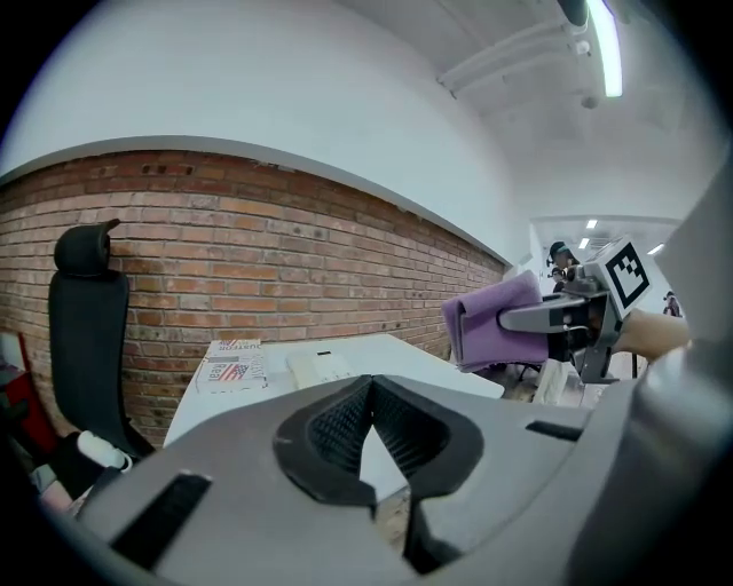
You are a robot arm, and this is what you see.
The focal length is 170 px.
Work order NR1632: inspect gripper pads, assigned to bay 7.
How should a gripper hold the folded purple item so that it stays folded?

It should pinch the folded layers together firmly and move slowly so they don't unfold.

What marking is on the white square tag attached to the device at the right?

It has a black and white blocky pattern, like a square fiducial marker.

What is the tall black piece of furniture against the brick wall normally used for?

Sitting on

Looking at this photo, is the point at (491, 321) farther from the camera than the spot at (320, 388)? Write 1 for yes and 0 for no.

1

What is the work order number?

The work order number is NR1632.

